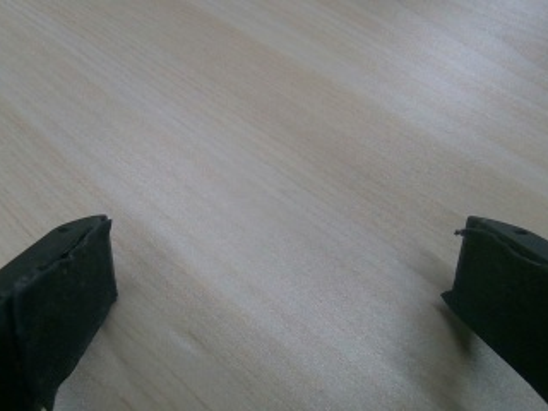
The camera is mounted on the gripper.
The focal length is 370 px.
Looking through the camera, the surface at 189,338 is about 9.3 cm away.
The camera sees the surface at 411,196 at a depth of 11.7 cm.
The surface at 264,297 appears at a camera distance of 10.0 cm.
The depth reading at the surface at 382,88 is 13.7 cm.
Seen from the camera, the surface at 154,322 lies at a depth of 9.4 cm.
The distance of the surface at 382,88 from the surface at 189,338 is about 10.7 cm.
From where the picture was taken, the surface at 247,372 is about 9.1 cm away.
